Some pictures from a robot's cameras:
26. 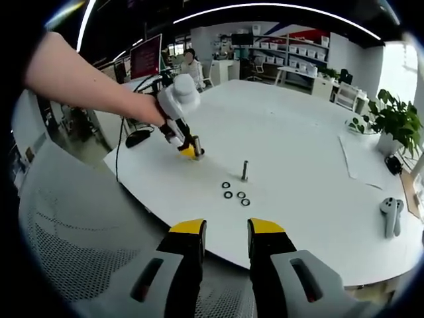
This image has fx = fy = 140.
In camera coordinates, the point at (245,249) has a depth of 0.2 m.
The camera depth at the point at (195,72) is 2.1 m.
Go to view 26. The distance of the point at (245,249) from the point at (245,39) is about 4.7 m.
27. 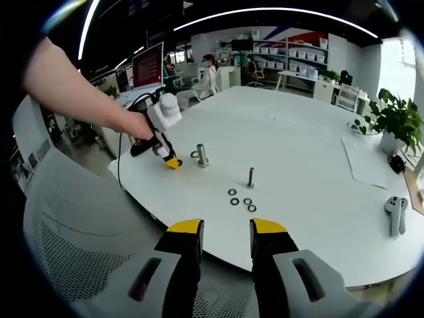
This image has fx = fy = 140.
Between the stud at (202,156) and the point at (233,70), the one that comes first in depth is the stud at (202,156).
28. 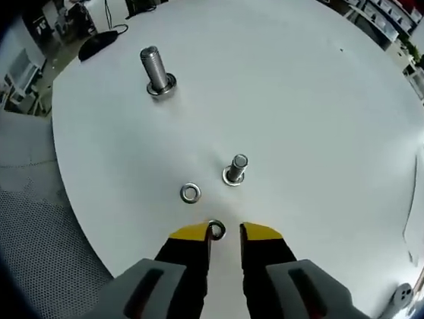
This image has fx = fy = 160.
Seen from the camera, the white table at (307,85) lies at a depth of 0.2 m.
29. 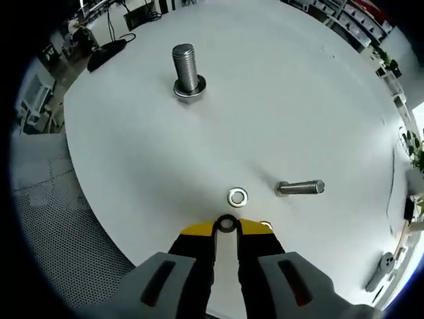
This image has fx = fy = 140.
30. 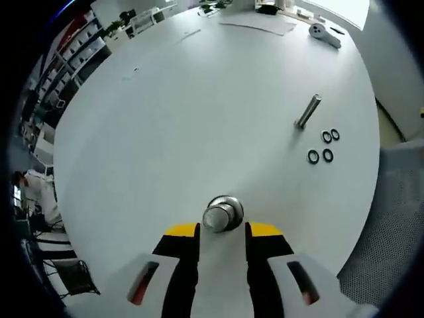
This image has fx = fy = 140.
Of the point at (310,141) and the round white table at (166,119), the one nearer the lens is the point at (310,141).
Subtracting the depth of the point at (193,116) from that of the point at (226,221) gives -0.1 m.
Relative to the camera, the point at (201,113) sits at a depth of 0.2 m.
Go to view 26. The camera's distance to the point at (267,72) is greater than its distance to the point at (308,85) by 0.8 m.
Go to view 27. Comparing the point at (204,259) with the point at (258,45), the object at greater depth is the point at (258,45).
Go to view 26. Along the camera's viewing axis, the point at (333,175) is 0.3 m out.
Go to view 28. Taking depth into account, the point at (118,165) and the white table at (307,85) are 0.3 m apart.
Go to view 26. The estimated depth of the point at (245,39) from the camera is 3.0 m.
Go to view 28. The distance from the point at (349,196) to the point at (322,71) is 0.2 m.
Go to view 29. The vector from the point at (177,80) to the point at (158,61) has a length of 0.1 m.
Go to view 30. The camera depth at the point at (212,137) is 0.2 m.
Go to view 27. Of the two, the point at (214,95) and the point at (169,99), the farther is the point at (214,95).
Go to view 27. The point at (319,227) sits 0.2 m from the camera.
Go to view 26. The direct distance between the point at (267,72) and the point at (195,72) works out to 3.9 m.
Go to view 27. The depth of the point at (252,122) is 0.6 m.
